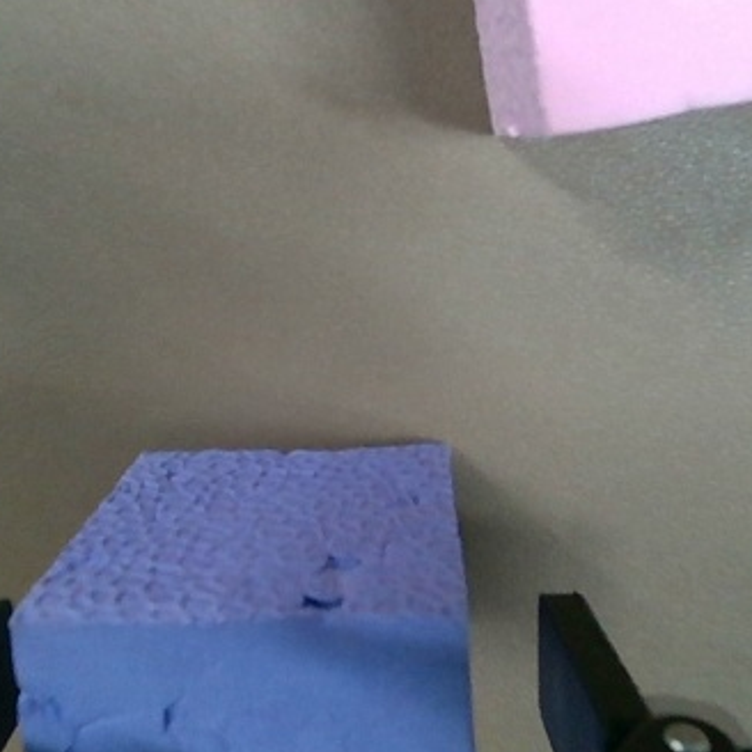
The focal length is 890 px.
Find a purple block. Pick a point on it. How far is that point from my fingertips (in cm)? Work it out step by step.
Where the fingertips would meet: at (279, 608), depth ≈ 16.4 cm
Purple block: at (244, 647), depth ≈ 11.1 cm
Ahead = object depth - fingertip depth = 11.1 - 16.4 = -5.3 cm
Right of the fingertips ≈ -0.1 cm
Down from the fingertips ≈ -1.4 cm
Total distance = √(ahead² + right² + down²) = √((-5.3)² + (-0.1)² + (-1.4)²) = 5.5 cm
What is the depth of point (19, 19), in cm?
15.8
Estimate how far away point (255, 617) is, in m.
0.111
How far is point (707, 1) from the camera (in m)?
0.094
